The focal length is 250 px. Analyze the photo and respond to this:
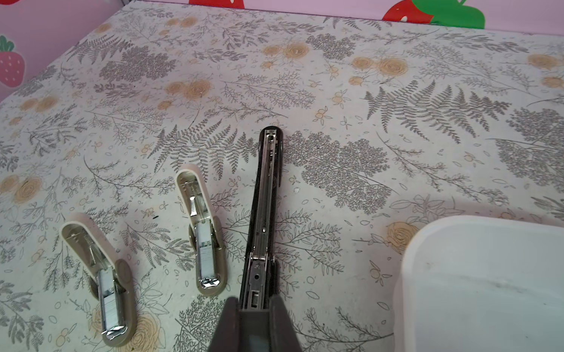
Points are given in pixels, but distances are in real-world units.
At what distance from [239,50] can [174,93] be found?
13.7 cm

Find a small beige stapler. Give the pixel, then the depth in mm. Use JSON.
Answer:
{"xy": [201, 230], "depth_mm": 240}

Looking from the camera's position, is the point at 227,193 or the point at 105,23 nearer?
the point at 227,193

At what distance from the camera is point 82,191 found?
0.299 m

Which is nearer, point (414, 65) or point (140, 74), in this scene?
point (414, 65)

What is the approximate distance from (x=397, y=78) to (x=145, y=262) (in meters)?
0.379

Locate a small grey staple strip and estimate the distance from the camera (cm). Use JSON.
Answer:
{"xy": [252, 345], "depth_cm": 8.6}

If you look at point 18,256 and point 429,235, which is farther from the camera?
point 18,256

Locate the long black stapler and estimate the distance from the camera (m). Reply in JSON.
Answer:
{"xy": [263, 218], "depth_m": 0.237}

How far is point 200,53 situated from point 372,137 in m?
0.330

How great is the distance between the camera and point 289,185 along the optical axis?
28.4 cm

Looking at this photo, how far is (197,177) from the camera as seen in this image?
0.220 meters

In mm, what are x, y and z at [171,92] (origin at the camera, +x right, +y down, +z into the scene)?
(-179, -128, 391)

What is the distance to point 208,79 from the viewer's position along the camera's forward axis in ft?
1.307

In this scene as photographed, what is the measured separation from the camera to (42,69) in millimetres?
510

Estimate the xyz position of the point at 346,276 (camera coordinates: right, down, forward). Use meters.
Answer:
(0.054, 0.081, 0.232)

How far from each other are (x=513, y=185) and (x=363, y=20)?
1.076ft

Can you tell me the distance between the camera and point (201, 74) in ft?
1.340

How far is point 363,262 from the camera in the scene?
9.36 inches

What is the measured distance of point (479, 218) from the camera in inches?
7.18
